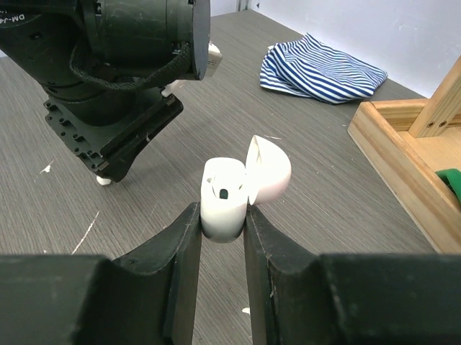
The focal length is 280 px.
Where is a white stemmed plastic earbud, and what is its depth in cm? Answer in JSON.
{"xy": [233, 185], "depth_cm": 12.3}
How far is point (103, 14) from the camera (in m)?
0.137
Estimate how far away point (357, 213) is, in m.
0.325
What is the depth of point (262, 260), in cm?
7.6
